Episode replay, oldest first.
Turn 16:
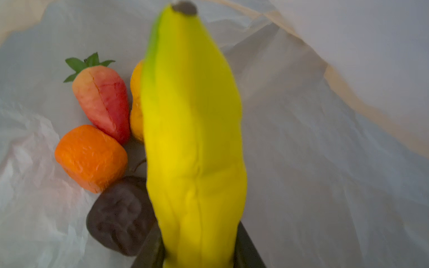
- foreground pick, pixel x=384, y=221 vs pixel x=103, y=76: pixel x=103, y=76
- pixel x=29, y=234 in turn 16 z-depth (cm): 17.7
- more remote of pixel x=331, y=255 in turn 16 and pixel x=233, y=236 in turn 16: pixel x=331, y=255 in turn 16
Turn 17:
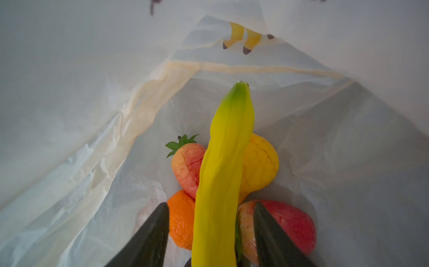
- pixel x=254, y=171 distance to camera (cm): 13.7
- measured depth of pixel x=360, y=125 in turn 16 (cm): 21.4
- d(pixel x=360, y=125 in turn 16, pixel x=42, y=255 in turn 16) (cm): 34.5
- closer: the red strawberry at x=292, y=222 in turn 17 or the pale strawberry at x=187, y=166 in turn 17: red strawberry
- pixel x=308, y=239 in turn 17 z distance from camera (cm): 12.7
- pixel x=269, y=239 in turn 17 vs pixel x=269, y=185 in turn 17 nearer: pixel x=269, y=239 in turn 17
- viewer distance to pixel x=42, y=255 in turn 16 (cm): 17.5
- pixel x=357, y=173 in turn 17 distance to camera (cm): 15.1
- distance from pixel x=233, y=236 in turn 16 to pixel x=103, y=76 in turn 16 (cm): 16.4
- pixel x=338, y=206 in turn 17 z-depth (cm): 14.9
